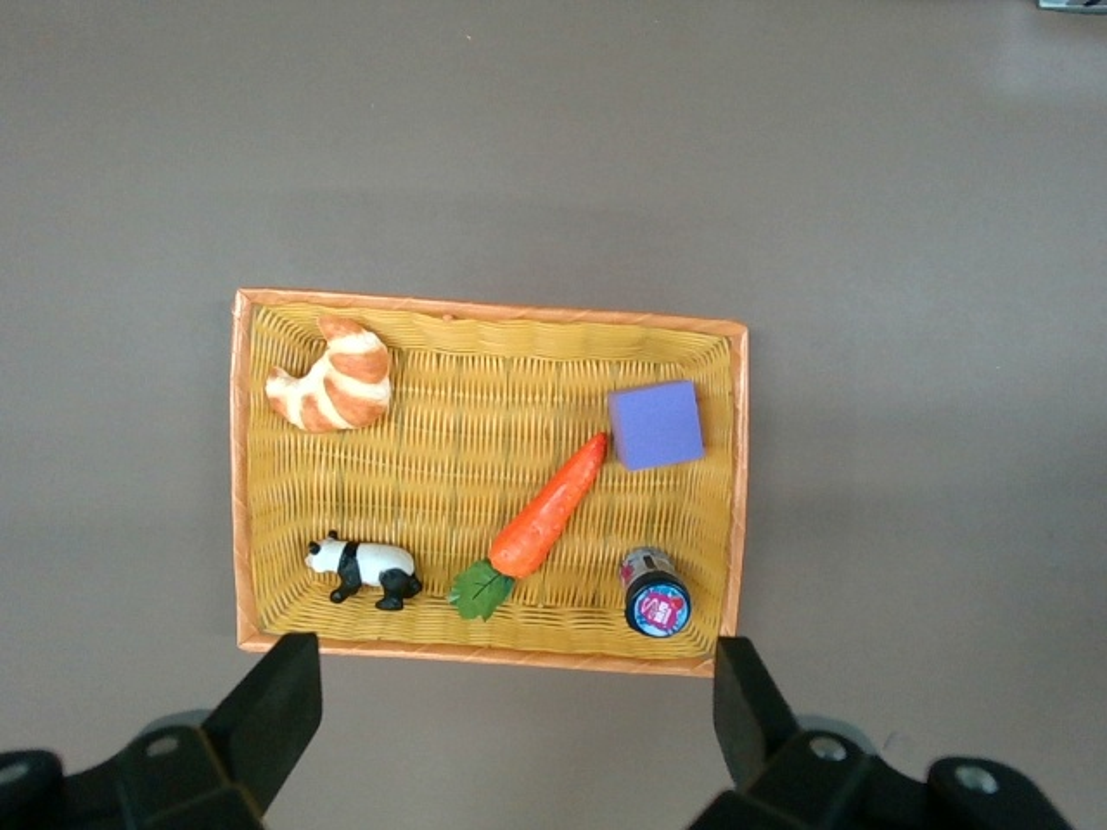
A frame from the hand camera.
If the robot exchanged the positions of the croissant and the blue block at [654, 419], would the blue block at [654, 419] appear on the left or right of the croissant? Left.
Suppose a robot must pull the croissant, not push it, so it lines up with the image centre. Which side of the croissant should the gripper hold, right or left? Right.
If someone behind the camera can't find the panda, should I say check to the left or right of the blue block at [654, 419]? Left.
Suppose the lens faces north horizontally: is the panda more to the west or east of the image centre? West.
